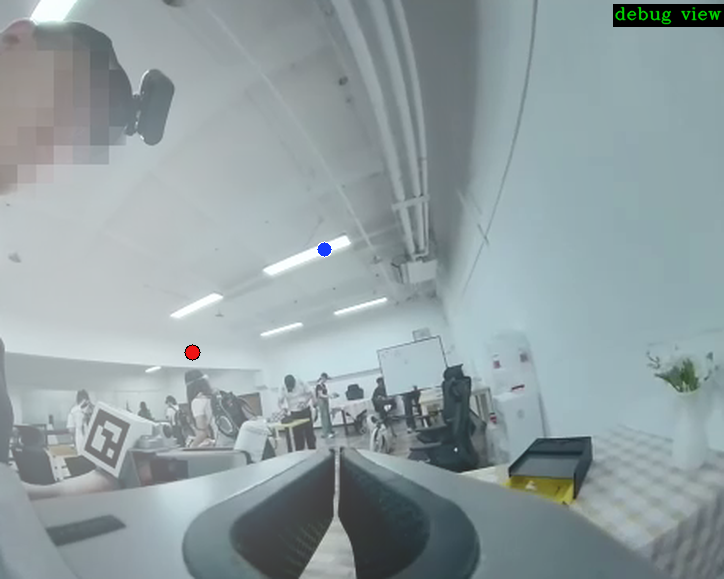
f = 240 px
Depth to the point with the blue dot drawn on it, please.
The range from the camera to the point with the blue dot drawn on it is 2.91 m.
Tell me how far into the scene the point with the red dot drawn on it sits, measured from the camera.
The point with the red dot drawn on it is at a depth of 4.25 m.
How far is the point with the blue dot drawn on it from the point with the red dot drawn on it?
The vector from the point with the blue dot drawn on it to the point with the red dot drawn on it has a length of 3.88 m.
